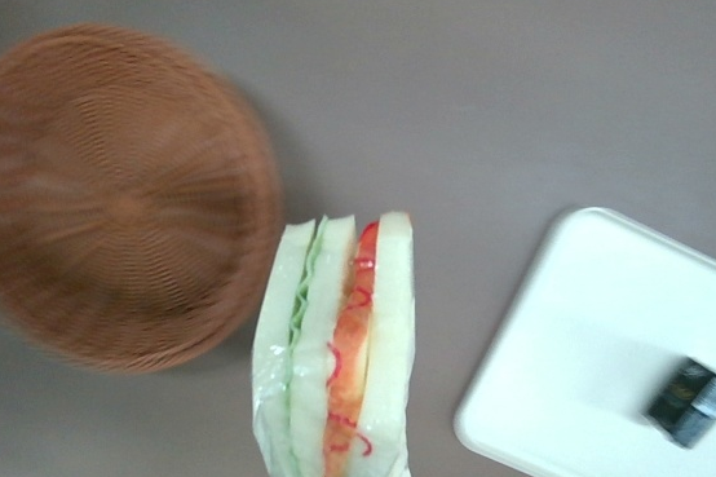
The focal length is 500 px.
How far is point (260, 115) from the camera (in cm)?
45.6
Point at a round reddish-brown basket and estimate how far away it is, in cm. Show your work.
Pixel: (128, 201)
Edge pixels: (129, 30), (129, 371)
Size in the image = 371 - 30 = 341 px
Physical size ~ 28.9 cm
Distance from the camera = focal length * physical size / size in the image = 500 * 28.9 / 341 = 42.4 cm
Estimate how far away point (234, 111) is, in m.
0.404
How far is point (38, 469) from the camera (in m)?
0.536
